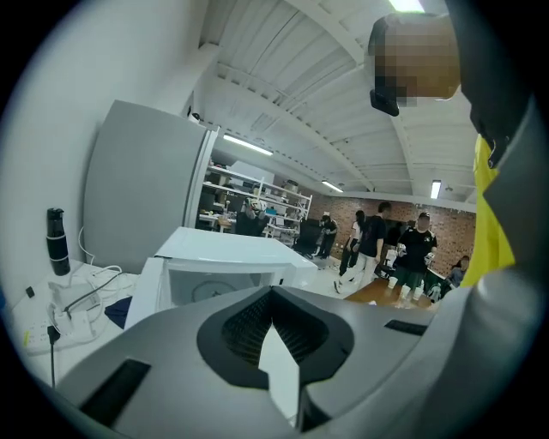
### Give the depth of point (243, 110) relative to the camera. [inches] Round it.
78 in

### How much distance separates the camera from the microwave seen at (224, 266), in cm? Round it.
29 cm

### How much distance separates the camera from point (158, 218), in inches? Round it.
19 in

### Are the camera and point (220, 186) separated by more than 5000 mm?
No

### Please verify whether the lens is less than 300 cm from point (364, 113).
Yes

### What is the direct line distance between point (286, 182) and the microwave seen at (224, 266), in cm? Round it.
393 cm

